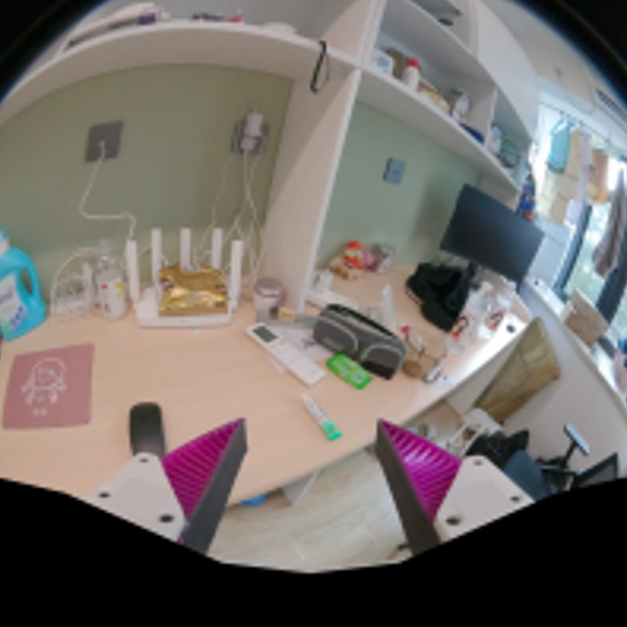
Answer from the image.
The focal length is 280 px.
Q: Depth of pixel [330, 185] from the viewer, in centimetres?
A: I'd say 51.5 centimetres.
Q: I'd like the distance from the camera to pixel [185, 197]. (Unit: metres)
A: It's 0.597 metres away.
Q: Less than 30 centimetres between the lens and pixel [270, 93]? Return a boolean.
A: False
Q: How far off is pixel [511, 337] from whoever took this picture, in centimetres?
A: Close to 93.0 centimetres.
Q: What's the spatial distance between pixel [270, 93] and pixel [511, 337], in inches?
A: 47.4 inches or so.
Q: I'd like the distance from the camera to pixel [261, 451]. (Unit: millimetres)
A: Approximately 379 millimetres.
